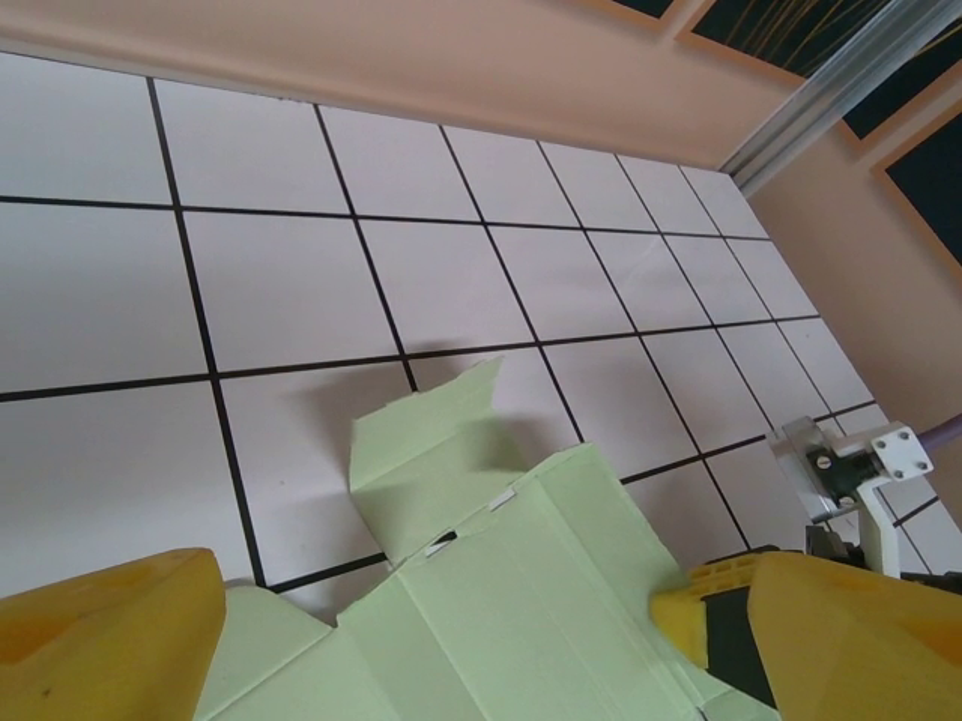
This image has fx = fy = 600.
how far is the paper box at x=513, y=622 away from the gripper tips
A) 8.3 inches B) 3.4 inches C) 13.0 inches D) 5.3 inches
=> A) 8.3 inches
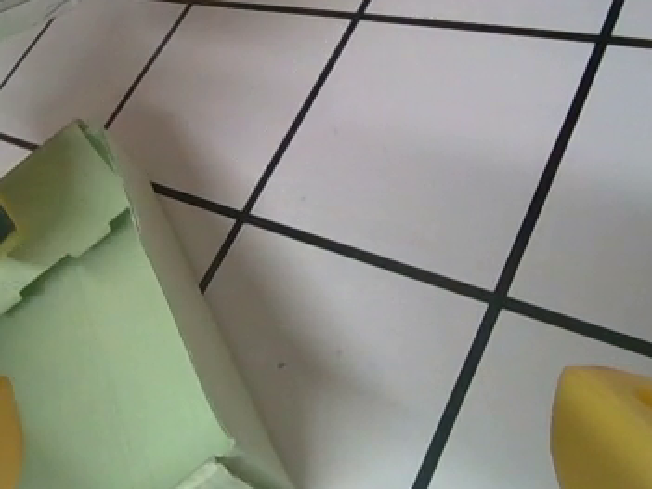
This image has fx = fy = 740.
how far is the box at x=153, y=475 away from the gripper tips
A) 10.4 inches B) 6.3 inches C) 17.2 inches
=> B) 6.3 inches
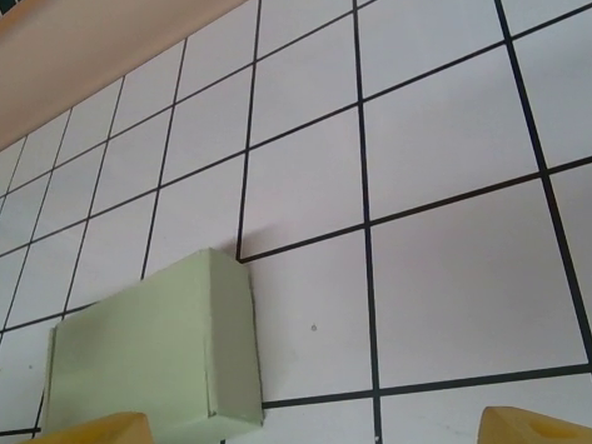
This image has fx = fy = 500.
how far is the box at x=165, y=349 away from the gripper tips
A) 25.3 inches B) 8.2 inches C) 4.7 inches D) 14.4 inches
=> B) 8.2 inches
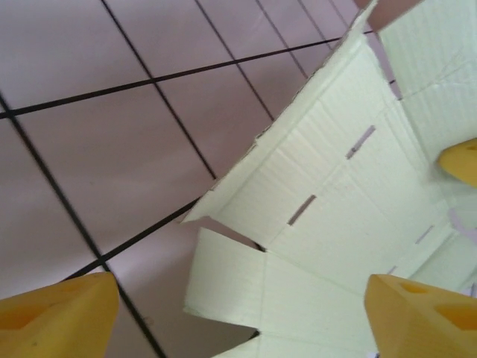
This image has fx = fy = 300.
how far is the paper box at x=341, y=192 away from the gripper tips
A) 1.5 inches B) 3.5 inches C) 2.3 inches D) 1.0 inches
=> B) 3.5 inches
